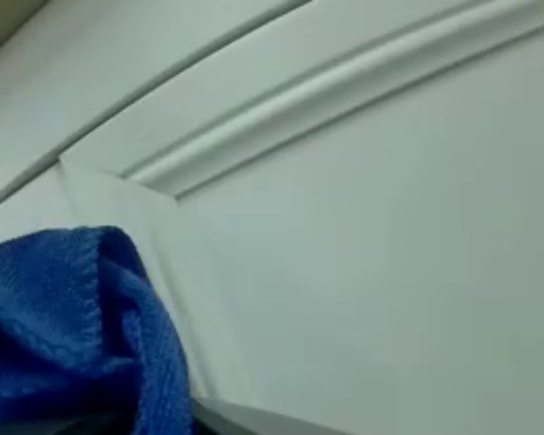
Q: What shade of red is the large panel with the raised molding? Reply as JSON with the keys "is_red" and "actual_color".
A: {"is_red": false, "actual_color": "white"}
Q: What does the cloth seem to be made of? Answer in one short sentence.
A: It seems to be made of a soft, fuzzy fabric such as microfiber.
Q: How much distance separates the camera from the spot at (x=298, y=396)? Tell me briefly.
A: The depth of the spot at (x=298, y=396) is 12.4 centimetres.
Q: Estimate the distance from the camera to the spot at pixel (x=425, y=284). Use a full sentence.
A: The camera sees the spot at pixel (x=425, y=284) at a depth of 12.4 centimetres.
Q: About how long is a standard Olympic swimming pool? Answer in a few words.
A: 50 metres long
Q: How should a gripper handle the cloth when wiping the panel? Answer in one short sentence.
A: Grip the cloth firmly and keep it between the gripper and the panel, pressing only lightly so the surface isn't scratched.
